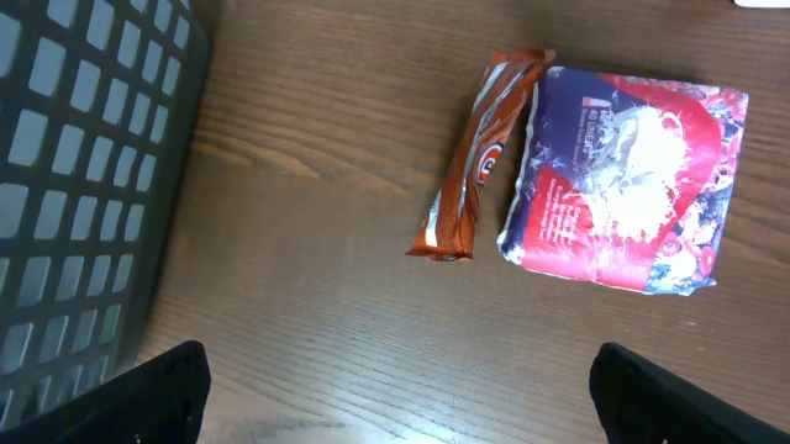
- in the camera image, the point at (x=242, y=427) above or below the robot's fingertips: Below.
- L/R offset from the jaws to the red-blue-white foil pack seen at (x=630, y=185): 14 centimeters right.
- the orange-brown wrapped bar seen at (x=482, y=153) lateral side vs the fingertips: Right.
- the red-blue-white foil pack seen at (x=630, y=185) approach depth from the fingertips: 15 centimeters.
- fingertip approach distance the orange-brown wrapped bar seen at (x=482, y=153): 21 centimeters.
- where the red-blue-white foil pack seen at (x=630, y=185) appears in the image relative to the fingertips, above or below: Above.
